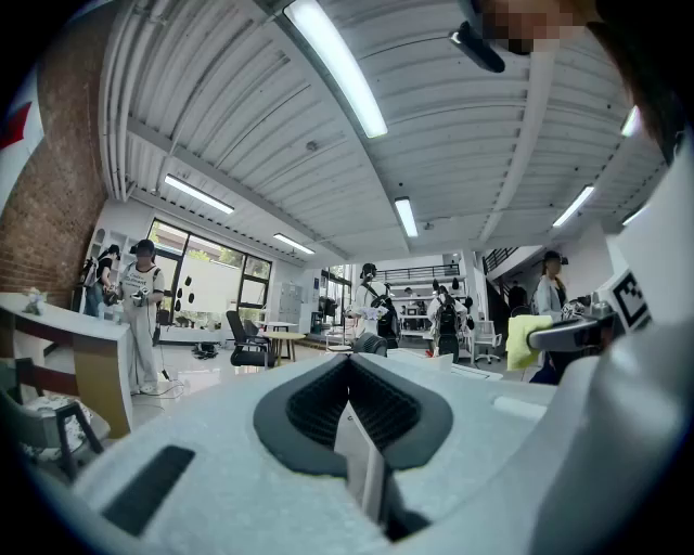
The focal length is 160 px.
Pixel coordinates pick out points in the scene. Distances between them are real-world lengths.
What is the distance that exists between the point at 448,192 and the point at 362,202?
1.42m

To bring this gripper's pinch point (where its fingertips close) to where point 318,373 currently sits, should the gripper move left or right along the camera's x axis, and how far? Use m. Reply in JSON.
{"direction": "left", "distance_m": 0.024}

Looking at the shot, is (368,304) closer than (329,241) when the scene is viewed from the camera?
Yes

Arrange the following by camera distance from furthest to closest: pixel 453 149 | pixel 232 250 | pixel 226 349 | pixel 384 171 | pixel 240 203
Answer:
pixel 232 250 → pixel 226 349 → pixel 240 203 → pixel 384 171 → pixel 453 149

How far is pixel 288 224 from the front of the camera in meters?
3.09

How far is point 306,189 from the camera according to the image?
93.62 inches

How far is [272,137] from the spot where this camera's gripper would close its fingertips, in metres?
2.29

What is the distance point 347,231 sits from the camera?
369.4cm

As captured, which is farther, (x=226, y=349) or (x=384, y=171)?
(x=226, y=349)

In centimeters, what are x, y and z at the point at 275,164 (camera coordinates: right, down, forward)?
(-96.3, -145.9, 187.6)

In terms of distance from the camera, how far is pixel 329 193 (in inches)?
97.44

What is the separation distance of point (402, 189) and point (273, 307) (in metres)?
4.27

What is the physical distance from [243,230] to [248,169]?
2.15 metres

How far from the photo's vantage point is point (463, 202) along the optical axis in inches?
93.02

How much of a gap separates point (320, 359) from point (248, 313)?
15.983 feet

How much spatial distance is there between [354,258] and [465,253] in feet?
10.12

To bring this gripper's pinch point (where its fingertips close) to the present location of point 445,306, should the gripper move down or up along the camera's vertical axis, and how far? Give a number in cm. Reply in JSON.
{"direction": "down", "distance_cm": 45.9}

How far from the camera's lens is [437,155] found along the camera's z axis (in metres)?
1.62

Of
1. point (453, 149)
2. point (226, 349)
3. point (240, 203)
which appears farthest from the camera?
point (226, 349)

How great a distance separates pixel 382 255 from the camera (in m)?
4.62

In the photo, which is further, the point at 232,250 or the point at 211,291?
the point at 232,250

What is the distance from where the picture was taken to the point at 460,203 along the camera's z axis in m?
2.40

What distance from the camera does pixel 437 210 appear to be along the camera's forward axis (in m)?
2.70

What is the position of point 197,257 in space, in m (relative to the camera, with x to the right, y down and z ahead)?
(-3.538, -0.346, 3.077)

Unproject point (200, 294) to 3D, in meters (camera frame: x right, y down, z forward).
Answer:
(-3.471, 0.527, 3.077)

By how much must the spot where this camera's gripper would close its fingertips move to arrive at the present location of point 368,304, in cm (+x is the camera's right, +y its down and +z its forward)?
(20.2, 27.1, 151.8)

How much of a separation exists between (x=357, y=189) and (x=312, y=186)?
0.69 m
